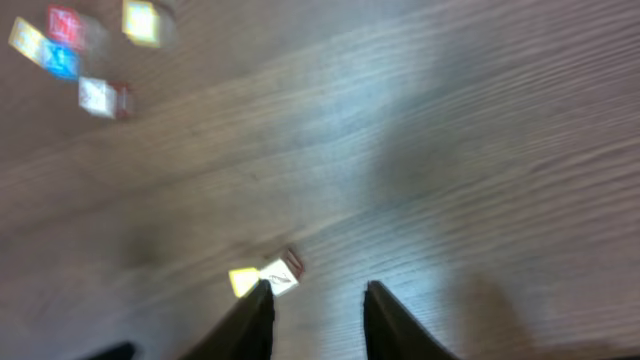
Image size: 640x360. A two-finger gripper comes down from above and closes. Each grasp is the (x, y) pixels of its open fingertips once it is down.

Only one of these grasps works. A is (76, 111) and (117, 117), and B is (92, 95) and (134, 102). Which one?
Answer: B

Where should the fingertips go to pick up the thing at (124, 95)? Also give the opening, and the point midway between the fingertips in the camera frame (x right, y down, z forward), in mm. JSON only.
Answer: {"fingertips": [[110, 121], [117, 71]], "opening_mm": 54, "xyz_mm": [-217, -87, 344]}

